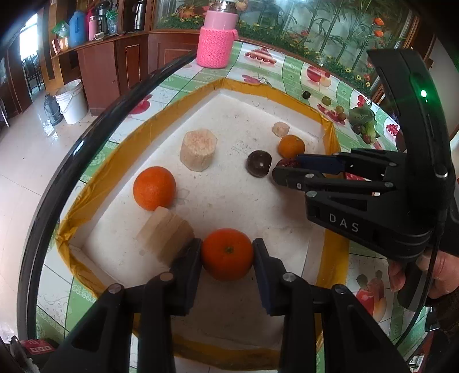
In pixel coordinates, is x of the tangerine seen at x=153, y=189 minus x of the dark fruit seen at x=257, y=165 negative or positive?
a) positive b) negative
Answer: b
Which of the tangerine seen at x=153, y=189 or the dark fruit seen at x=257, y=165 would come nearer the other if slid leftward in the camera's view?
a) the dark fruit b) the tangerine
Answer: a
